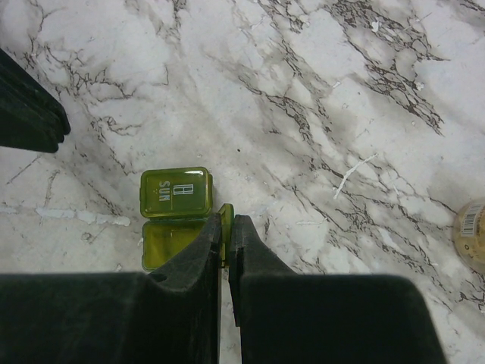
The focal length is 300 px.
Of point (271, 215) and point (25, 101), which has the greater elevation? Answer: point (25, 101)
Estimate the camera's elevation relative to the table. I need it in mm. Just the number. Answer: 193
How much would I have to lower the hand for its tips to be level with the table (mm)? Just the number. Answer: 43
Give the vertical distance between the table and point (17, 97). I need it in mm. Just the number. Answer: 112
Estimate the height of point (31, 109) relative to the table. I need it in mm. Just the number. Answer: 109
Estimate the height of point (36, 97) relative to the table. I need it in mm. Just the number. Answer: 107
